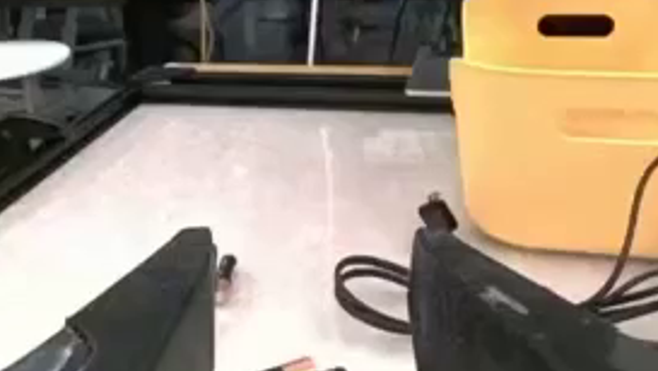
Which of the point at (256, 198) and the point at (611, 109) is at the greater distance from the camera? Tell me briefly.
=> Farther: the point at (256, 198)
Which has the lower depth value, the point at (437, 152) or the point at (128, 256)? Answer in a sentence.
=> The point at (128, 256) sits closer.
Compared with the point at (186, 138), is the point at (480, 160) farther from the camera? Reply YES or NO.
=> NO
